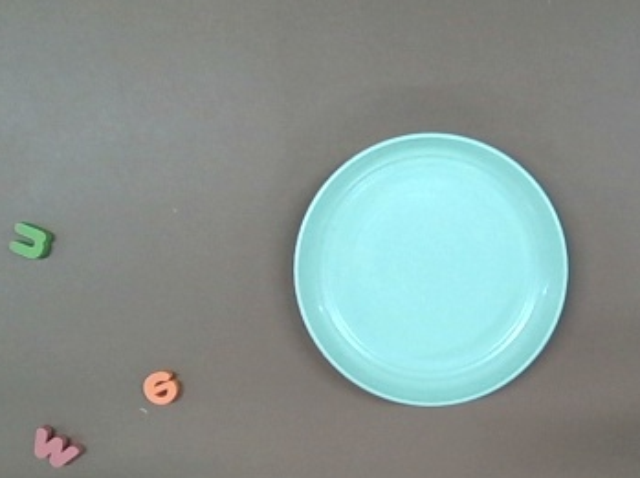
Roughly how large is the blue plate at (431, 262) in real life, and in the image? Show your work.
True size ≈ 19.7 cm
Edges: (308, 330), (551, 209)
Size in pixels = √((551 - 308)² + (330 - 209)²) = 271 px
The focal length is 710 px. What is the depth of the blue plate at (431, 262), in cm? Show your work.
Depth = focal length × true size / size in pixels = 710 × 19.7 / 271 = 51.6 cm
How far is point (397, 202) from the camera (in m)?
0.524
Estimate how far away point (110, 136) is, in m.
0.518
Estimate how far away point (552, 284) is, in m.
0.521
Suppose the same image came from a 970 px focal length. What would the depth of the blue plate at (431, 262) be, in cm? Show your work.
Depth = focal length × true size / size in pixels = 970 × 19.7 / 271 = 70.5 cm
